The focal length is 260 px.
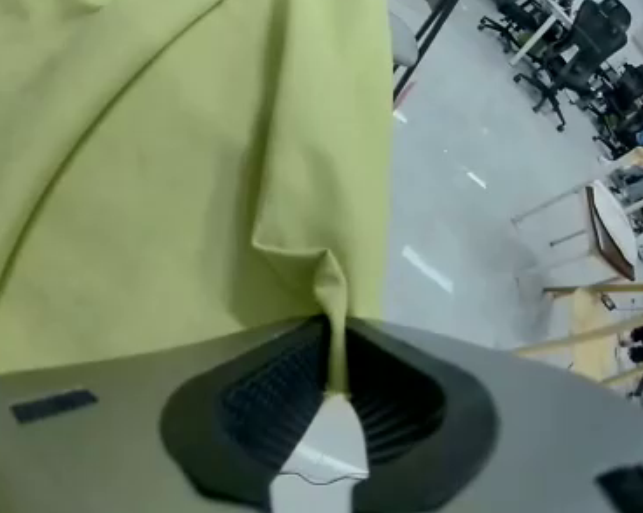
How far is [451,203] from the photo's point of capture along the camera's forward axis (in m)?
1.071

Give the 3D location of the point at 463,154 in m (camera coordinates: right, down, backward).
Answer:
(0.752, -0.511, -1.192)

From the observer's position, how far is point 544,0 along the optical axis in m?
1.390

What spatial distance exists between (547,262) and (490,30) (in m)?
2.806

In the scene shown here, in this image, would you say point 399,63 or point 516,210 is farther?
point 516,210

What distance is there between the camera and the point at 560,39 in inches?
47.22

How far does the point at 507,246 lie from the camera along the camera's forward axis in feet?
3.627

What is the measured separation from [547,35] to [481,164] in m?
2.175

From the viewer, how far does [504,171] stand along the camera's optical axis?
126.2 centimetres

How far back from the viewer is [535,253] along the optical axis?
1.157 m

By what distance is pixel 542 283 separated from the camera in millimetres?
1125

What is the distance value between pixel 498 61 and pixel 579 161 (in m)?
1.236

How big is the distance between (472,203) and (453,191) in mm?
122

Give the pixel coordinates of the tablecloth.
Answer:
(126, 114)

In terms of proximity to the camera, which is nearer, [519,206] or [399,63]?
[399,63]

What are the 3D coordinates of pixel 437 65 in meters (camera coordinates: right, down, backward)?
(0.800, -1.274, -1.379)

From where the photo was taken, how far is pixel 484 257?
105.2 cm

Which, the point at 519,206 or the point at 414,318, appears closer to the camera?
the point at 414,318
